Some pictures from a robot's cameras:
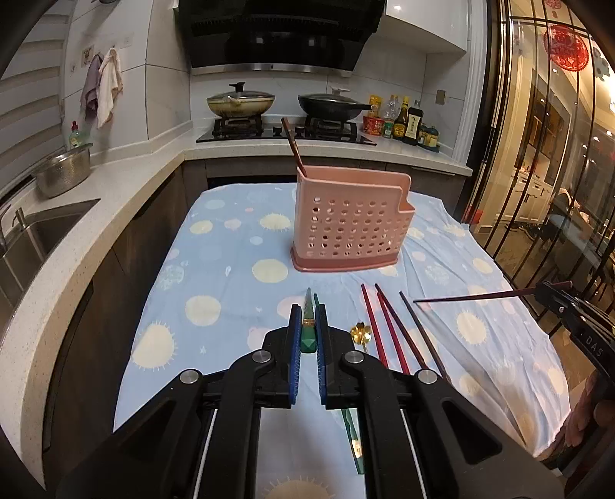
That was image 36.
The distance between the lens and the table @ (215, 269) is 0.341 m.
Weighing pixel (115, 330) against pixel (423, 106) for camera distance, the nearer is pixel (115, 330).
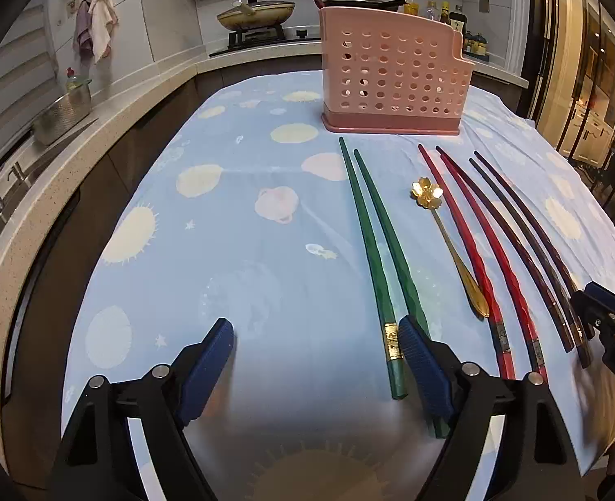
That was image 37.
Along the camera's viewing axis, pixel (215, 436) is 0.093 m out.
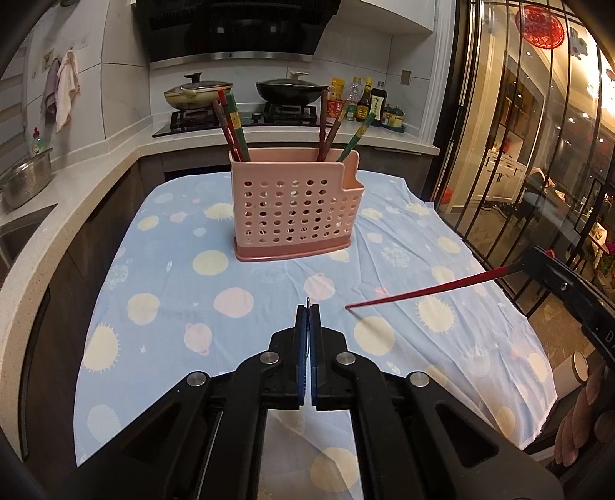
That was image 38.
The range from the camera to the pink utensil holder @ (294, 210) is 0.301 m.
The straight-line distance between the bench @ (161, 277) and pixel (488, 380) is 0.463 m.
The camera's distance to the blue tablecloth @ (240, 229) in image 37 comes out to 0.174 m.
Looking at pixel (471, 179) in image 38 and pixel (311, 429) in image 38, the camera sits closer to pixel (311, 429) in image 38.
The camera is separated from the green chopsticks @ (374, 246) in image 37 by 0.158 m.
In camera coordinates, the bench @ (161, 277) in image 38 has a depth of 0.282 m.
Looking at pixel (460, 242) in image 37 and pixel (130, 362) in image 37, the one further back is pixel (460, 242) in image 37.
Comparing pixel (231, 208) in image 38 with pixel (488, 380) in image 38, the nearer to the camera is pixel (488, 380) in image 38.
